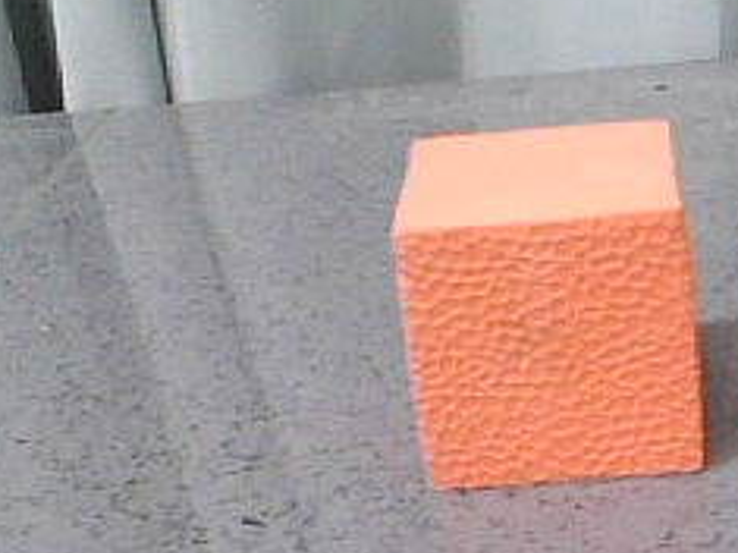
<question>Width across the orange cube at [544, 259], please. Measure in centimeters. Just the number.</question>
<answer>5.8</answer>
